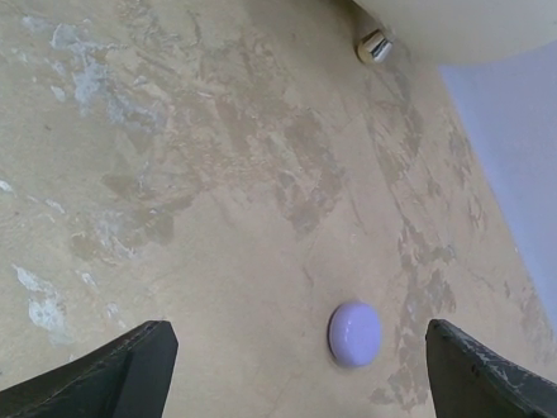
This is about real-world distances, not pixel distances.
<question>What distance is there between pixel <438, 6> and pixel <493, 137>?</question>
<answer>approximately 0.319 metres</answer>
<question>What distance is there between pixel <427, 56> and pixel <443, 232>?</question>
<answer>approximately 0.197 metres</answer>
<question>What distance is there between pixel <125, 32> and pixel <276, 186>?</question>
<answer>approximately 0.131 metres</answer>
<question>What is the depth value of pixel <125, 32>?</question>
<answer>approximately 0.282 metres</answer>
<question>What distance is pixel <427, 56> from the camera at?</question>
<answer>approximately 0.387 metres</answer>
